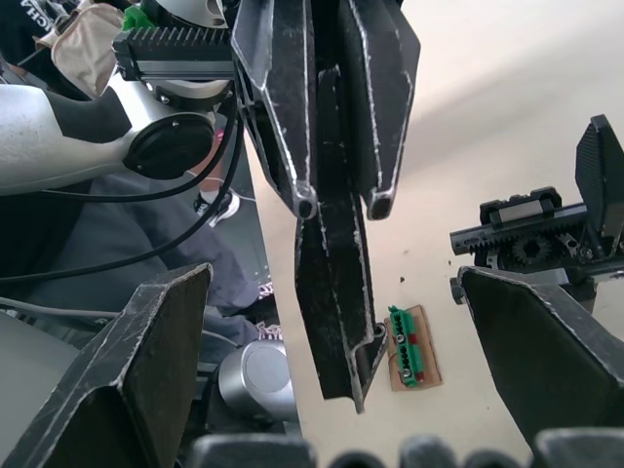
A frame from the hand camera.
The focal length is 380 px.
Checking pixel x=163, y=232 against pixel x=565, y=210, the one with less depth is pixel x=565, y=210.
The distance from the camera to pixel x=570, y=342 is 6.5 cm.
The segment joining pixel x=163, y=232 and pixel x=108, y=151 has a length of 60.0 cm.
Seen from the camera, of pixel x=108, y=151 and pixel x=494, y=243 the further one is pixel x=108, y=151.
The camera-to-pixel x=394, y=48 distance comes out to 7.8 cm.
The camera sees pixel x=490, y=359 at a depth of 9.1 cm.
